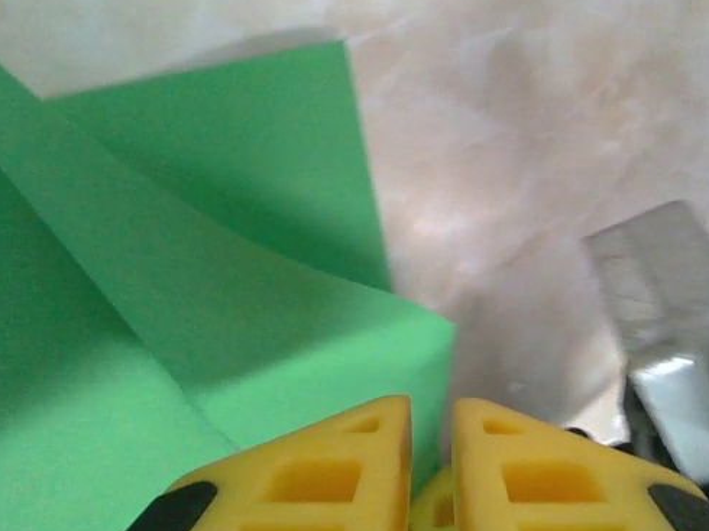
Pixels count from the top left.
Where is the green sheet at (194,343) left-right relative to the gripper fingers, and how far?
left by 4.4 cm
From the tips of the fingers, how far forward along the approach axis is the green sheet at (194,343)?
1.5 cm
